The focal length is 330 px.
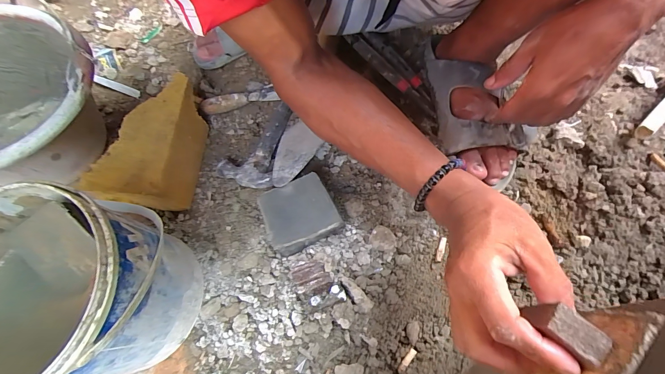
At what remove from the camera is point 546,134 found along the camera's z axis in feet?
1.457

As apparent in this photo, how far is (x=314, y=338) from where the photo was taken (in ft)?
1.245

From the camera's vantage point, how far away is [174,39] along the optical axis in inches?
23.09

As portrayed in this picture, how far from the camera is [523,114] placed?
334 millimetres

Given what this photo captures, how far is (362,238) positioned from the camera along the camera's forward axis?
0.410m

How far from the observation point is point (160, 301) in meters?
0.334

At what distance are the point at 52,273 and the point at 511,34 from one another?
54.2 cm

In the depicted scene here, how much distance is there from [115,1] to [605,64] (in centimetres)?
78.7

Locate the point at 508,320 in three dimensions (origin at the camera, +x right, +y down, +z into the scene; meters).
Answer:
(0.105, 0.080, 0.197)

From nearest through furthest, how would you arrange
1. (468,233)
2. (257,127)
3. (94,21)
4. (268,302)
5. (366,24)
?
1. (468,233)
2. (268,302)
3. (366,24)
4. (257,127)
5. (94,21)

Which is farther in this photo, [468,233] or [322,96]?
[322,96]

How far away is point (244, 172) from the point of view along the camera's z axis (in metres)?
0.438

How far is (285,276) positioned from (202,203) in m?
0.164

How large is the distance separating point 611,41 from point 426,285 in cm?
30.0

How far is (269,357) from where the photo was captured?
385 mm

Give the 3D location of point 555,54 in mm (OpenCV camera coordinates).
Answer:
(198, -117, 291)

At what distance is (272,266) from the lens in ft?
1.343

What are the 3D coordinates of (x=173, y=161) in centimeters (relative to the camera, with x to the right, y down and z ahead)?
(-20.4, -3.3, 42.2)

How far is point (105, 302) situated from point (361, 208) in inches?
10.89

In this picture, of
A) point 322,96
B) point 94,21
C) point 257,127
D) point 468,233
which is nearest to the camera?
point 468,233

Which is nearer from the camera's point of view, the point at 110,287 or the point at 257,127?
the point at 110,287

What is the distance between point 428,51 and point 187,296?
0.455 m

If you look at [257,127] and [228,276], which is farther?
[257,127]
